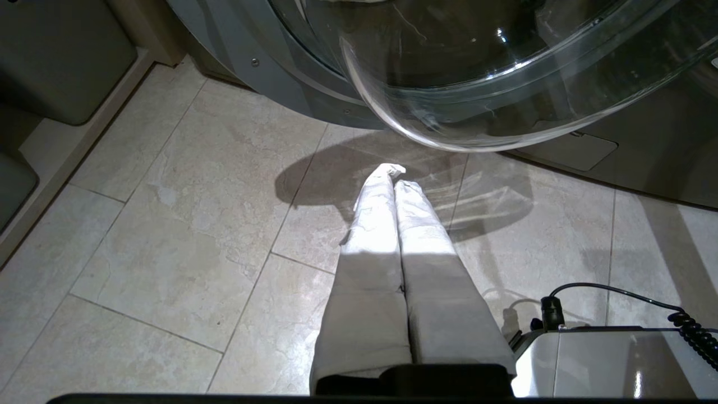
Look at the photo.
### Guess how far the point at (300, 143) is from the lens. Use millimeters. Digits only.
841

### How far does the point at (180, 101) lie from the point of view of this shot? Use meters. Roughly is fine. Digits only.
0.88

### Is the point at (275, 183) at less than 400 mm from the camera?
no

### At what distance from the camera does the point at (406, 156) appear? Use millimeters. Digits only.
835

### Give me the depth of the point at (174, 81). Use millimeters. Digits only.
905

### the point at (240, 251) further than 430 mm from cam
yes

